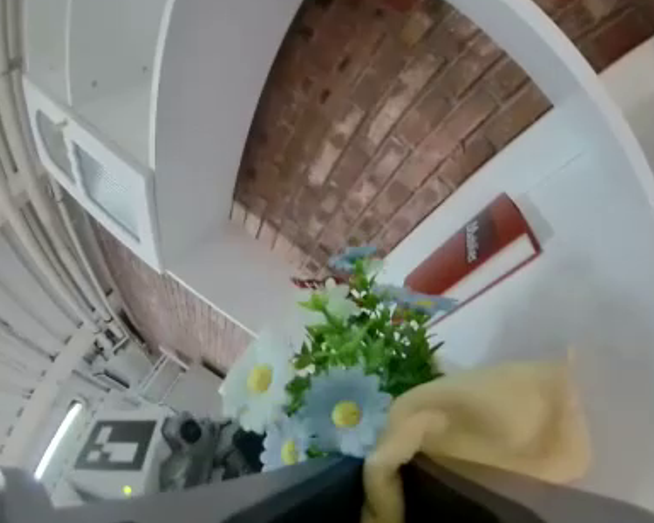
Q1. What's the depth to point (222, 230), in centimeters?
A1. 77.6 centimeters

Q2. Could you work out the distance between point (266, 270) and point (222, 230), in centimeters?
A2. 17.8 centimeters

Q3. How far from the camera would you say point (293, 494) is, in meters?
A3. 0.055 meters

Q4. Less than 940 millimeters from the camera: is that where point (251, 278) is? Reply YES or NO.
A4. YES

